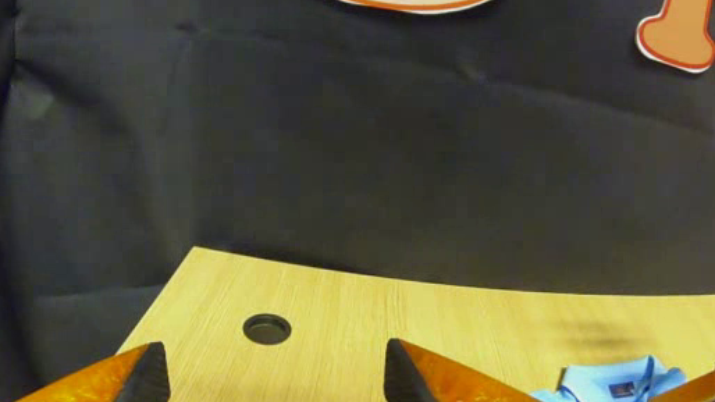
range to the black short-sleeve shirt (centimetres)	Can't see any black short-sleeve shirt.
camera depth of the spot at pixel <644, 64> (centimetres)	41.3
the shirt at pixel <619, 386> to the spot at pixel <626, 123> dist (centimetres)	35.9
